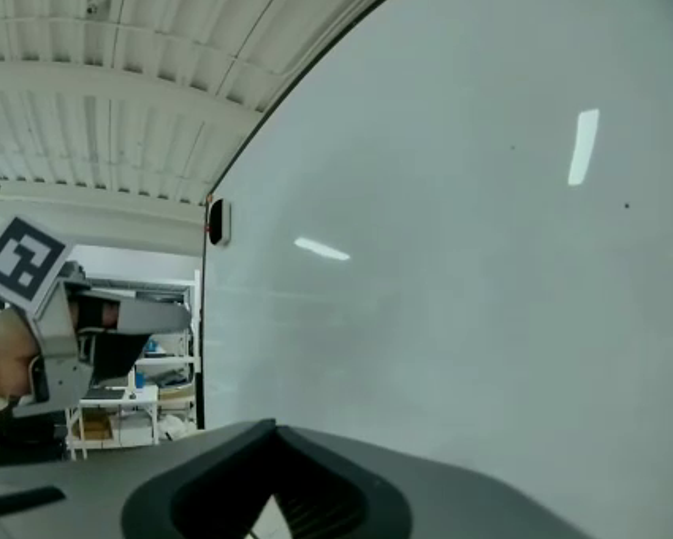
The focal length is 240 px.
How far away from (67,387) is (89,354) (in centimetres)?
3.6

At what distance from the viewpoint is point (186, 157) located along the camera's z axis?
1874mm

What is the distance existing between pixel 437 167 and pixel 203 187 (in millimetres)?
2737

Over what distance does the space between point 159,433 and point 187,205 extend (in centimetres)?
256.7

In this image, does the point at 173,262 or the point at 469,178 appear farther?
the point at 173,262

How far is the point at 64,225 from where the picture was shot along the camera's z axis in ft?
5.063

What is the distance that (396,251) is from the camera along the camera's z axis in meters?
0.234

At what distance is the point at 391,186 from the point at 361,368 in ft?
0.614

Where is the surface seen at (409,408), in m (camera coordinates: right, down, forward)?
(0.069, 0.119, 0.195)

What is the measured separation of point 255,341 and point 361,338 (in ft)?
0.734

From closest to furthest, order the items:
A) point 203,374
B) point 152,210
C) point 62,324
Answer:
point 62,324, point 203,374, point 152,210

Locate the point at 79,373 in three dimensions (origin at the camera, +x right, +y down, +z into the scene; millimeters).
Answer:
(-202, 80, 110)

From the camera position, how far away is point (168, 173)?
6.509ft

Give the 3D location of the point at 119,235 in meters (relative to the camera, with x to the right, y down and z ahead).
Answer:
(-2.380, -0.467, 1.999)

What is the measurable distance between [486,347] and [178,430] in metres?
2.641

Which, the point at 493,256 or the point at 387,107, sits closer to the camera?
the point at 493,256

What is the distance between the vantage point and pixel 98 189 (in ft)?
5.815

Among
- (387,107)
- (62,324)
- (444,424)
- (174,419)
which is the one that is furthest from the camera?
(174,419)

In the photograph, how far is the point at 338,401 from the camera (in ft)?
0.810

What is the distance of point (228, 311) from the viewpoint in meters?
0.481

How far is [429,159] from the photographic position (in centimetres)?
22.2

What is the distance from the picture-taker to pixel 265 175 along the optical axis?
443mm
